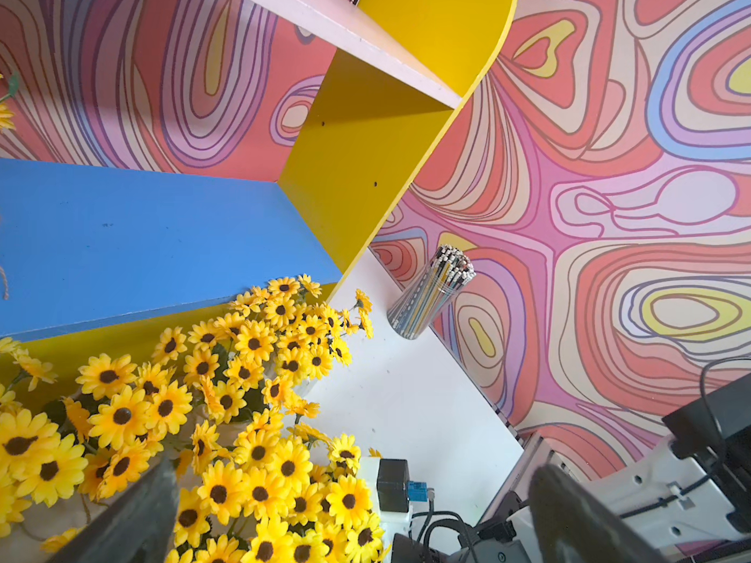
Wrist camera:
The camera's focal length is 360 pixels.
Suppose a fan blew on the blue board @ (114, 245) from the side that faces away from the centre of the picture. Which way would it get pushed, right or left?
(a) left (b) right
b
If the camera swivels sideways, in which direction, right or left, does the blue board @ (114, 245) get centred before it is lost?
(a) right (b) left
b
